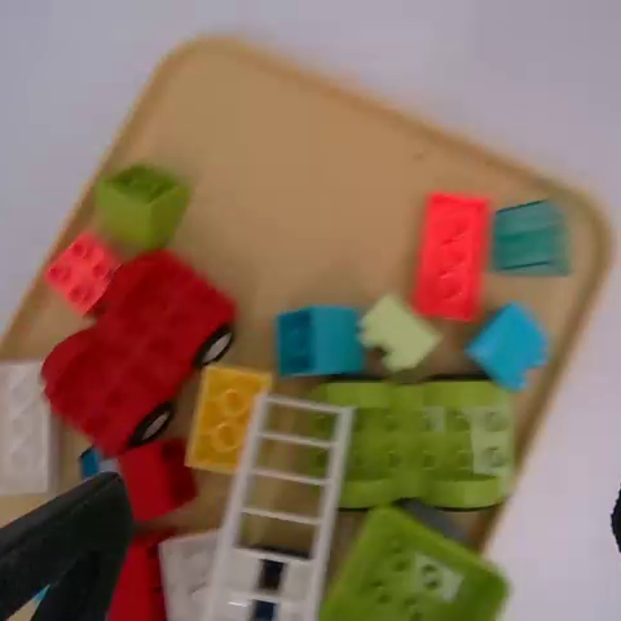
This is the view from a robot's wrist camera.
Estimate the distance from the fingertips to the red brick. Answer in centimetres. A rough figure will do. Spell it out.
Seventeen centimetres
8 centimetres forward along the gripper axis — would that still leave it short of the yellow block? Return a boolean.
True
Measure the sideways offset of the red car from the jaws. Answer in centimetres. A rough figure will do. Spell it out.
Eleven centimetres left
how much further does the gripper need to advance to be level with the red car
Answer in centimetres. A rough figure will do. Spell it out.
Fourteen centimetres
